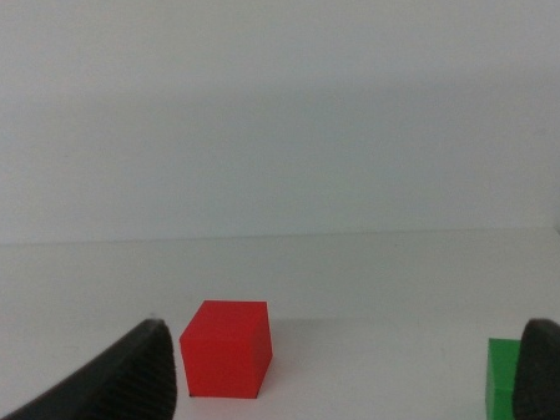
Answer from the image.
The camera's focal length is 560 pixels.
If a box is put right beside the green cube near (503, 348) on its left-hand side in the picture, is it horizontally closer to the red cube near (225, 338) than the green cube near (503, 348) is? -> yes
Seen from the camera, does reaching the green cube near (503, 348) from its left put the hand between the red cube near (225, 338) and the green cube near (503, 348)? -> yes
